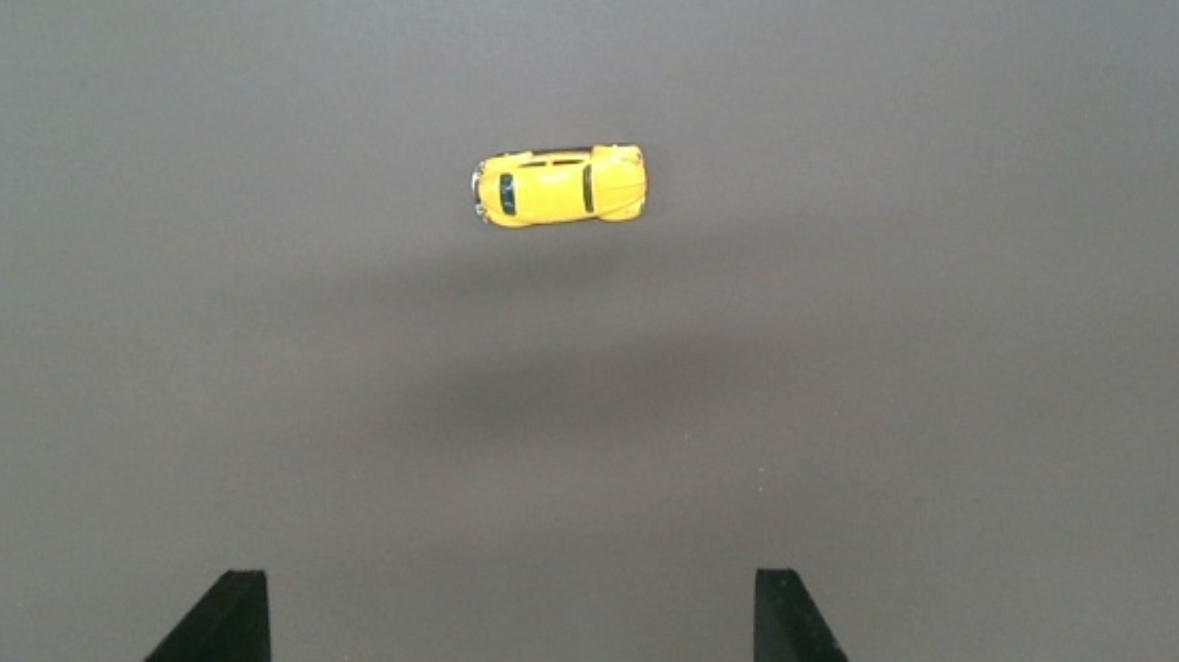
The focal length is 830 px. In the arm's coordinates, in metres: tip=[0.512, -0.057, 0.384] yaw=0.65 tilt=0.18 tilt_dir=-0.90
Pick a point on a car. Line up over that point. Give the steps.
Car: at (560, 186)
Where the gripper would land: (545, 215)
Gap right in the picture ≈ 0.010 m
Gap up in the picture ≈ 0.018 m
Picture right, in the arm's axes = (cos(yaw), sin(yaw)) = (cos(0.65), sin(0.65)) = (0.796, 0.605)
Picture up, in the arm's axes = (-sin(yaw), cos(yaw)) = (-0.605, 0.796)
Move = gap right × picture right + gap up × picture up = 0.010 × (0.796, 0.605) + 0.018 × (-0.605, 0.796) = (-0.003, 0.020) m
Goal = tip + move = (0.512, -0.057) + (-0.003, 0.020) = (0.509, -0.037) m
Distance to move = √((-0.003)² + 0.020²) = 0.02022 m
Lined up already (within 0.02 m)? 0.02022 ≥ 0.02, so no
